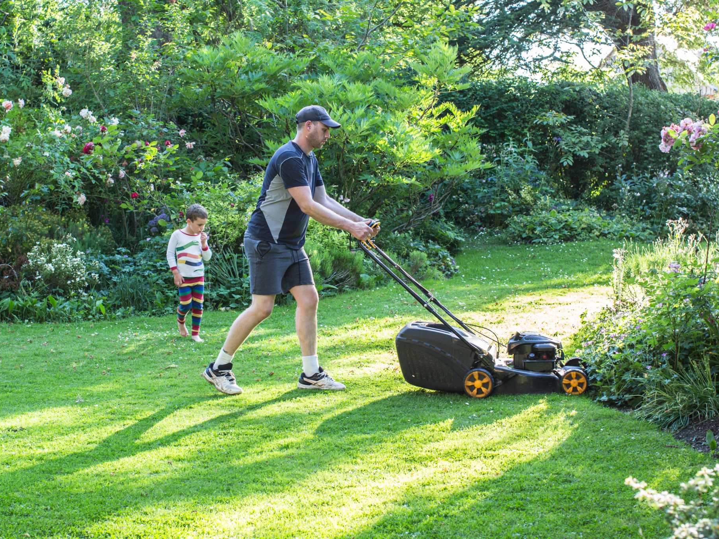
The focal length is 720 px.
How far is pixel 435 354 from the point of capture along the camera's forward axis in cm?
469

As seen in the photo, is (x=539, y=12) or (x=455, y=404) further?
(x=539, y=12)

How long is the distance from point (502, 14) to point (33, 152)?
39.5ft

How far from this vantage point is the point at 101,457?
3.83 m

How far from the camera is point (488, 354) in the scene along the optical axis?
4613 millimetres

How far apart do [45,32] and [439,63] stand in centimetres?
663

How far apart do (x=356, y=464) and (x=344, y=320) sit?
3.76 meters

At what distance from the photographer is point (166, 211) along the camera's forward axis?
9326 millimetres

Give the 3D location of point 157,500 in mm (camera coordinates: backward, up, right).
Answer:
(-3273, -1053, -919)

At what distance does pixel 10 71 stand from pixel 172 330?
703 cm

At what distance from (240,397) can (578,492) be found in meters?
2.51

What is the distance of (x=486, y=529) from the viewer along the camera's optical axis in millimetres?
2916

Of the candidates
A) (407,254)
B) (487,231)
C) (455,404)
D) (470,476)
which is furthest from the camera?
(487,231)

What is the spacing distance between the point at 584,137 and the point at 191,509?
12.9 meters

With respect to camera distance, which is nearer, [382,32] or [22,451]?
[22,451]

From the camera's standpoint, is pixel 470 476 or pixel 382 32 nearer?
pixel 470 476

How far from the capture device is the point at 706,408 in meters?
3.97

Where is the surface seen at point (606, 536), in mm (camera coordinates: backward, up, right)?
(-2820, -1039, 958)

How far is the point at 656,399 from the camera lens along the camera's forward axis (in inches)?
164

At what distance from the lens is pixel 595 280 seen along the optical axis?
927 cm

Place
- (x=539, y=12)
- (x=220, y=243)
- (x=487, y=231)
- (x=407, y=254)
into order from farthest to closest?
1. (x=539, y=12)
2. (x=487, y=231)
3. (x=407, y=254)
4. (x=220, y=243)

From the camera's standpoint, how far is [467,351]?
4639mm

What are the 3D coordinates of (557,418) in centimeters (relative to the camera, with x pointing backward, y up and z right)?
(-420, -86, 115)
